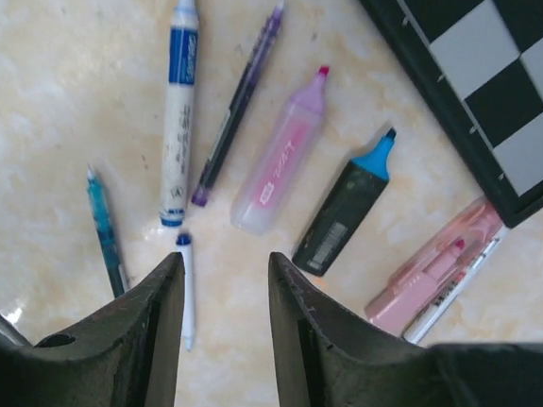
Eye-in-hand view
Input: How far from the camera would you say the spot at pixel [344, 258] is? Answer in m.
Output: 0.272 metres
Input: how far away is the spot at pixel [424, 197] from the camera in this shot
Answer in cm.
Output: 26.6 centimetres
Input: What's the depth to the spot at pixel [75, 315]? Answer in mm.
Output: 258 millimetres
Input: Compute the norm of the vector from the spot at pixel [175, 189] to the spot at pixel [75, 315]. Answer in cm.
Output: 11.6 centimetres
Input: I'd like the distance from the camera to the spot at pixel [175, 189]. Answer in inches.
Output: 8.9 inches
